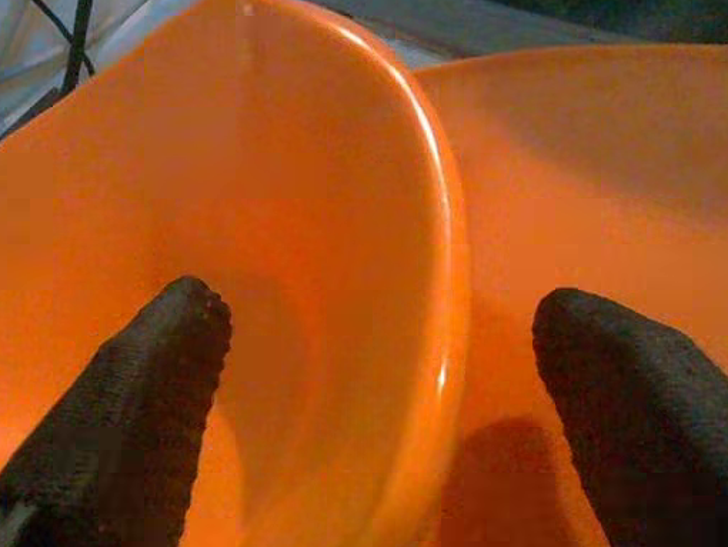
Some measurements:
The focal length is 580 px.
| farther target (the point at column 119, row 340, the point at column 82, row 40) | point at column 82, row 40 |
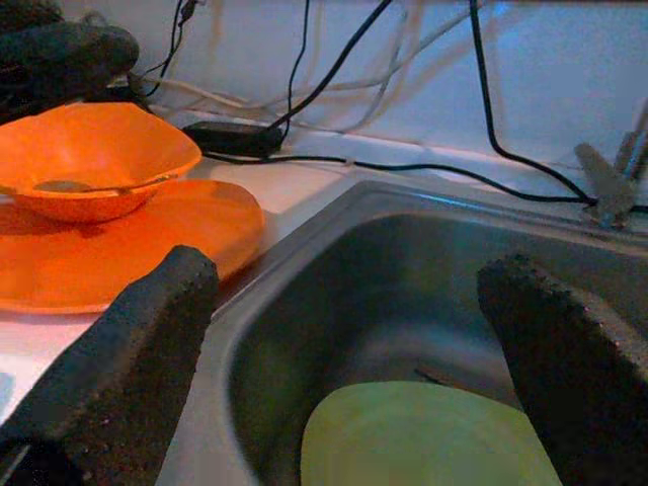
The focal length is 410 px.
| farther target (the light green plate at column 425, row 436, the point at column 30, row 276) | light green plate at column 425, row 436 |
